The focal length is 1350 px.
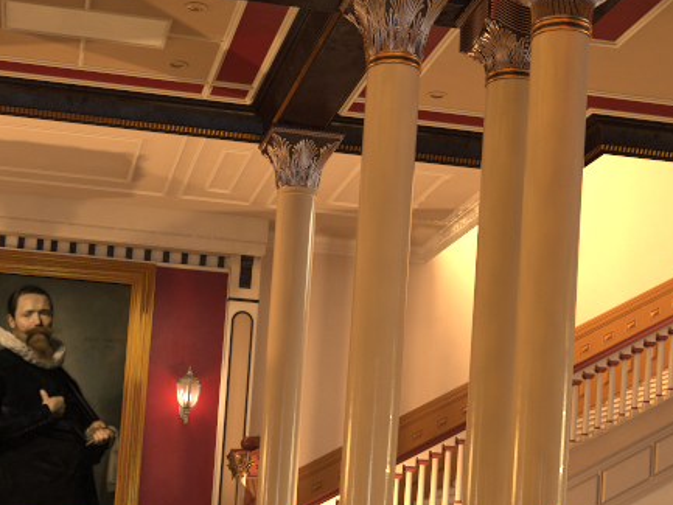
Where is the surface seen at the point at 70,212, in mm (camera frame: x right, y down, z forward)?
(-3163, -468, 16250)

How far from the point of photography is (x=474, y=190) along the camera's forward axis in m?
15.3

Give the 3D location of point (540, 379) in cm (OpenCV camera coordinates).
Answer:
(122, 76, 801)

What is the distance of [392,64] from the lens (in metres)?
9.12

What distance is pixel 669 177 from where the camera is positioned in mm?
18858

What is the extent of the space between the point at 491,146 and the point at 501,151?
0.08 m

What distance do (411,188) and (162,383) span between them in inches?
318

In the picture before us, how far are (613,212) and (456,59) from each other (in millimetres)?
7752

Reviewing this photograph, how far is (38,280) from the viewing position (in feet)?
53.7

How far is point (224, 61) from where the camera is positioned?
1161 cm

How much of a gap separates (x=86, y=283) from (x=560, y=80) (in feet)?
30.4

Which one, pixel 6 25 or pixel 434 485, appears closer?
pixel 6 25

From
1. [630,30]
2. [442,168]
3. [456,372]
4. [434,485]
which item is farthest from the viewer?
[456,372]

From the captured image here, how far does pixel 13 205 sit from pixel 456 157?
5.82 meters

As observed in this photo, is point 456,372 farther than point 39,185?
Yes

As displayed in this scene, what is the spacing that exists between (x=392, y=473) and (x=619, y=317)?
1025 centimetres

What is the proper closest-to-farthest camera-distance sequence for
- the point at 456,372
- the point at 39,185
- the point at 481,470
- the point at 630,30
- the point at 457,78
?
1. the point at 481,470
2. the point at 630,30
3. the point at 457,78
4. the point at 39,185
5. the point at 456,372

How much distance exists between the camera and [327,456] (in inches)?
667

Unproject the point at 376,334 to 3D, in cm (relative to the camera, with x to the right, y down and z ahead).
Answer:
(27, 53, 870)

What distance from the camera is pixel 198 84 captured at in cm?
1215

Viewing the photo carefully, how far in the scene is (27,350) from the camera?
16.1 m

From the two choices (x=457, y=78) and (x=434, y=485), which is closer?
(x=457, y=78)

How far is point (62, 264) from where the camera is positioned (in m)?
16.4
